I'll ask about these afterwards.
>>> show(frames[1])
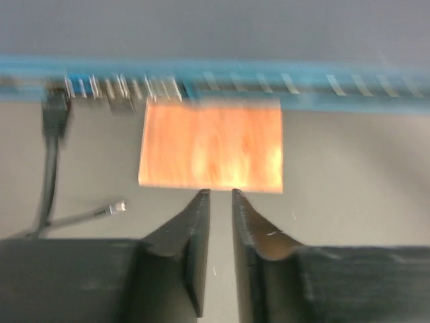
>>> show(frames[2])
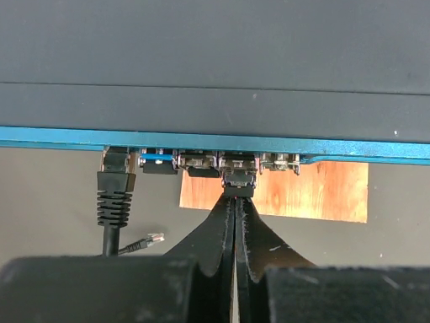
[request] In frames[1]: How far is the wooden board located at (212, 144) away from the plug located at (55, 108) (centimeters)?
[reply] approx. 28 cm
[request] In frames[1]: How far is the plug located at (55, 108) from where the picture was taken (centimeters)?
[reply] approx. 15 cm
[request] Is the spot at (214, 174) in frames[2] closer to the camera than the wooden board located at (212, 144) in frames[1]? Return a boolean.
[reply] true
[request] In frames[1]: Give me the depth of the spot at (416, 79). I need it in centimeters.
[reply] approx. 14 cm
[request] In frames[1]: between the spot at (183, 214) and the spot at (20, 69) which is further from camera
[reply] the spot at (20, 69)
